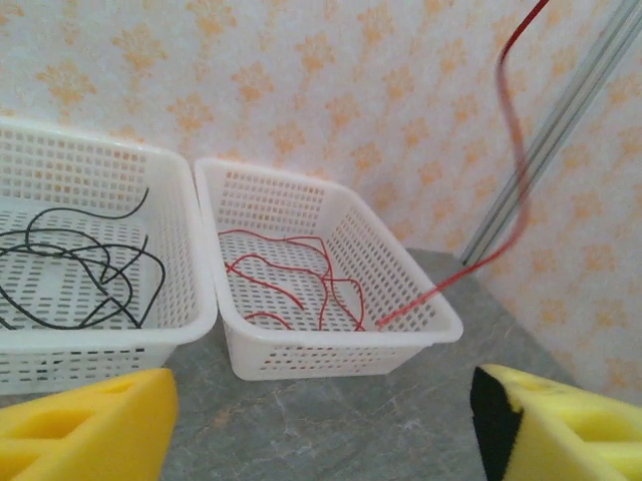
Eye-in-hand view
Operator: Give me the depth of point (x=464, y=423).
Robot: ~45.1 cm
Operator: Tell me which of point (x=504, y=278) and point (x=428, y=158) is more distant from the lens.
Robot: point (x=504, y=278)
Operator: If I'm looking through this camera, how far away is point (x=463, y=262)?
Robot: ~87.3 cm
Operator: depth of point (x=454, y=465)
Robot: ~39.8 cm
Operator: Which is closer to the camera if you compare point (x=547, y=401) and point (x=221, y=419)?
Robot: point (x=547, y=401)
